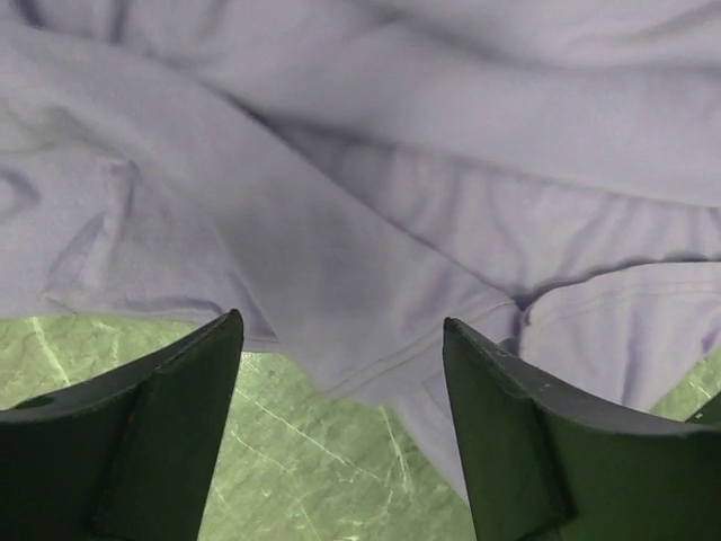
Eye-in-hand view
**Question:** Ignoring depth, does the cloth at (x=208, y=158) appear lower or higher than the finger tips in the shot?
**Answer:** higher

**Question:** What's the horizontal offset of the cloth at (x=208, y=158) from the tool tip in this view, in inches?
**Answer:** left 2.5 in

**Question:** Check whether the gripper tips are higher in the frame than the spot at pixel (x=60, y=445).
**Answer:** yes

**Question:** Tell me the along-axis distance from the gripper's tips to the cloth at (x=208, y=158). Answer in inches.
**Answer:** ~3.3 in

